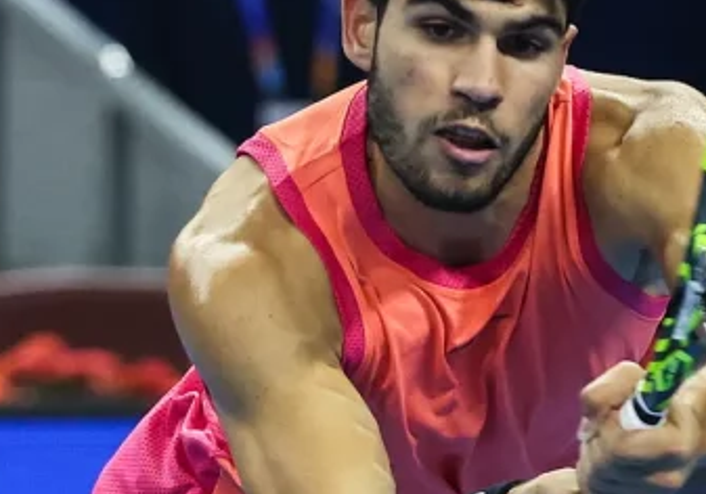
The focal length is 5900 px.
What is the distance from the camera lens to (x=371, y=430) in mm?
6772

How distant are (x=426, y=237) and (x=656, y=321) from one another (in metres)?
0.31

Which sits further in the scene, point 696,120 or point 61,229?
point 61,229

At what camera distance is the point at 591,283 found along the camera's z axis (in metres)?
7.25

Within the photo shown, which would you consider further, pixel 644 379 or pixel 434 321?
pixel 434 321

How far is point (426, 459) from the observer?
7414 mm

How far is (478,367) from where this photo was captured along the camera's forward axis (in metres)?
7.30

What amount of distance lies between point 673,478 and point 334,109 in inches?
71.3

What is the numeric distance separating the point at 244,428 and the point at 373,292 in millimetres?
371

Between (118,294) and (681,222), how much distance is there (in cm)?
607

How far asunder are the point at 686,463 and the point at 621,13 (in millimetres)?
13299

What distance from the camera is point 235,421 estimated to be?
698 cm

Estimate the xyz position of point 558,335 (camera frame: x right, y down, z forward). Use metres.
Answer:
(0.25, 0.11, 7.32)

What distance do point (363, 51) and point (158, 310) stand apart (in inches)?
223

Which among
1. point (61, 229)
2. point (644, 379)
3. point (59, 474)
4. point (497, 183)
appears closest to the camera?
point (644, 379)

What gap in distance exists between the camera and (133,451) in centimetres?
819

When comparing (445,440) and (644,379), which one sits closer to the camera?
(644,379)

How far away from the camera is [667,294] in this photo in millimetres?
7269

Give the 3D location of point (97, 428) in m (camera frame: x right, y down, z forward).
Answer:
(-0.46, 0.33, 10.71)

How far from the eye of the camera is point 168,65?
14.7 meters

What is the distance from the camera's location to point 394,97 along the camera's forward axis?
23.0 ft

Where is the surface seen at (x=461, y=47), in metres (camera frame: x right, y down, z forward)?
(0.13, -0.23, 6.82)

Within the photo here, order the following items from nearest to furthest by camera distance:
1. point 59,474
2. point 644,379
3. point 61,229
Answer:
point 644,379 → point 59,474 → point 61,229
